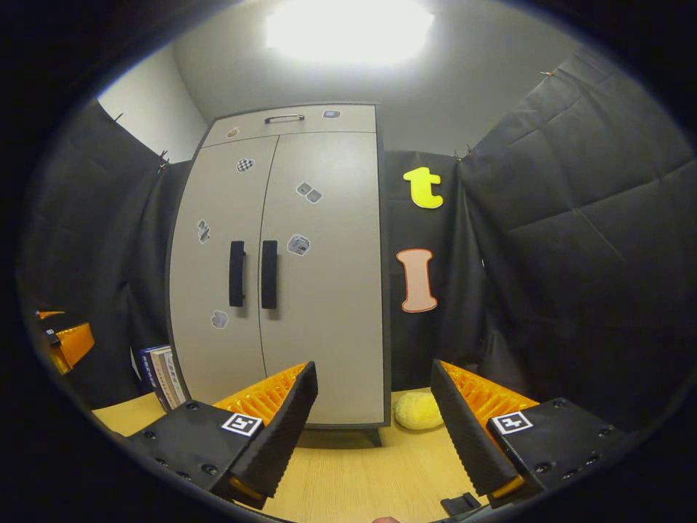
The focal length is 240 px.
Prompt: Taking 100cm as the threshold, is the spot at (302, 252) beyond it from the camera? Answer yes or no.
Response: no

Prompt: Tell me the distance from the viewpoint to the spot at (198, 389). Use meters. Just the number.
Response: 0.426

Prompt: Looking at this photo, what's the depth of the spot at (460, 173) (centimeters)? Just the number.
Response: 98.8

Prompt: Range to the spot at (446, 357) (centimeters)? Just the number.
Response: 94.2

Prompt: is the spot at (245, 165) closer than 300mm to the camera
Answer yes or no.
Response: no

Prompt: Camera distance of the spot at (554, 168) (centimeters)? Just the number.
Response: 42.7

